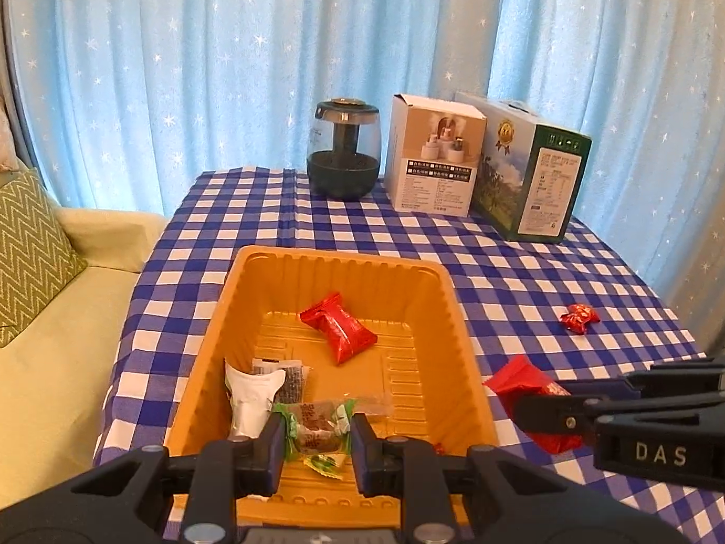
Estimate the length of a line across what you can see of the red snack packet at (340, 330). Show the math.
True size ≈ 6.2 cm
Edge pixels: (318, 303), (358, 352)
Size in pixels = √((358 - 318)² + (352 - 303)²) = 63 px
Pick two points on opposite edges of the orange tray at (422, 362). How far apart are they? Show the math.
True size ≈ 21.2 cm
Edge pixels: (199, 351), (471, 350)
Size in pixels = √((471 - 199)² + (351 - 350)²) = 272 px
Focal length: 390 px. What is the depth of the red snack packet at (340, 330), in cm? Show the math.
Depth = focal length × true size / size in pixels = 390 × 6.2 / 63 = 38.4 cm
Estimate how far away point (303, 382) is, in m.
0.326
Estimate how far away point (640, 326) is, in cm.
43.6
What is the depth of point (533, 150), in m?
0.468
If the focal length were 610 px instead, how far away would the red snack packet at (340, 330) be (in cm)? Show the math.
Depth = focal length × true size / size in pixels = 610 × 6.2 / 63 = 60.0 cm
